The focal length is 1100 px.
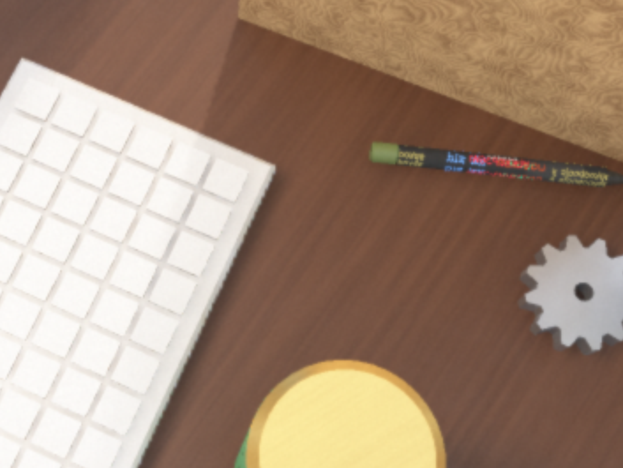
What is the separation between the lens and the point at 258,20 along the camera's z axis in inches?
21.05

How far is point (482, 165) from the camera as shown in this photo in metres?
0.520

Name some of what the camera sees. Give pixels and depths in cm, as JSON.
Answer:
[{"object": "gear", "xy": [595, 288], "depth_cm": 50.6}, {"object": "can", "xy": [339, 465], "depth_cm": 36.0}]

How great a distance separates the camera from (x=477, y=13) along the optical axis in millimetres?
465

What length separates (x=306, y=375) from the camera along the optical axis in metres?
0.369

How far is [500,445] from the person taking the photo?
0.492 metres

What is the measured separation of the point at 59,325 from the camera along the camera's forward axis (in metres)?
0.469
